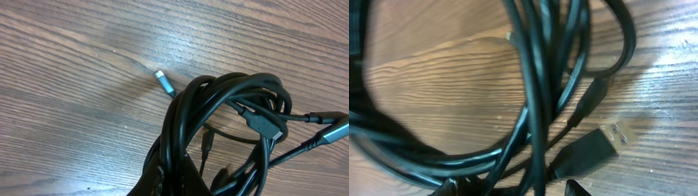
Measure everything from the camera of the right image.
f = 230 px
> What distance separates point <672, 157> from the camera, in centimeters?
About 13.7 cm.
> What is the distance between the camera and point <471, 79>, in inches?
The depth is 9.3 in.
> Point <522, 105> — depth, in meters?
The depth is 0.200 m.
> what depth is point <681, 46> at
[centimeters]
It's 13.5 cm away.
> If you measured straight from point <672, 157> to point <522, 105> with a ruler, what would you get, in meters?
Around 0.115 m, point to point.
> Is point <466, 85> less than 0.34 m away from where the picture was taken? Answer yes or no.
yes
